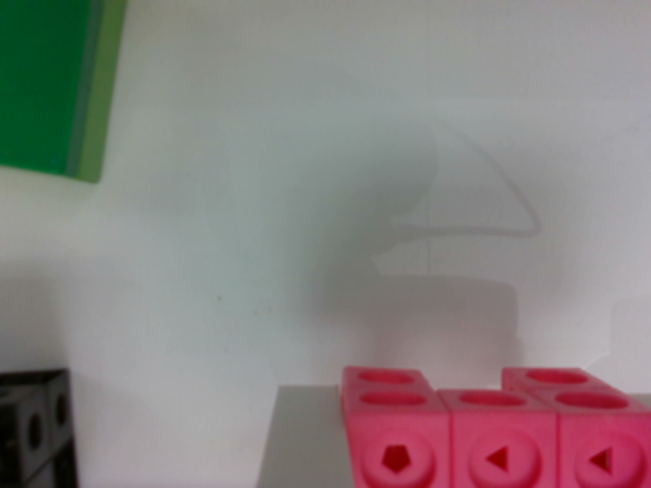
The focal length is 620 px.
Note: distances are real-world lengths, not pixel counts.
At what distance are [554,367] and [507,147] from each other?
61 millimetres

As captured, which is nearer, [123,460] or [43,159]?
[43,159]

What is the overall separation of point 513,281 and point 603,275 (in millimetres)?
25

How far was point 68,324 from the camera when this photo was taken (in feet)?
0.525

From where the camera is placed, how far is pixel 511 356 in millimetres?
170

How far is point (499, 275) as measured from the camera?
0.169 metres

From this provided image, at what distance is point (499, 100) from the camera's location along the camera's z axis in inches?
6.58

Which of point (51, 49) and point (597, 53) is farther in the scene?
point (597, 53)

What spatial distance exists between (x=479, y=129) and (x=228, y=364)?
0.091 m

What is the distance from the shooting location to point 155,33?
15.9 cm

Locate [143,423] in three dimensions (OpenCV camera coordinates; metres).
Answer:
(-0.047, 0.047, 0.162)

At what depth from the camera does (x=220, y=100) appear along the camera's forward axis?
161 mm

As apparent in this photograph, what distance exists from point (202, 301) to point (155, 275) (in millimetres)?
14

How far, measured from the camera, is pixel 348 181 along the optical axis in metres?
0.165

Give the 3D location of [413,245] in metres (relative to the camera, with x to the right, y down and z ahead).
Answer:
(0.023, 0.001, 0.167)

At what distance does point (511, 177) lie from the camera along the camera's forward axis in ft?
0.552

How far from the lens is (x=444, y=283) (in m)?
0.168

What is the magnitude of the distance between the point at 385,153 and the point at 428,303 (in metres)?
0.042

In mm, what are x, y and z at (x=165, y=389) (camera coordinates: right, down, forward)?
(-42, 38, 163)

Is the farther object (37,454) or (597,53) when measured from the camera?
(597,53)

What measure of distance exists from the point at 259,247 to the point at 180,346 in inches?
1.30
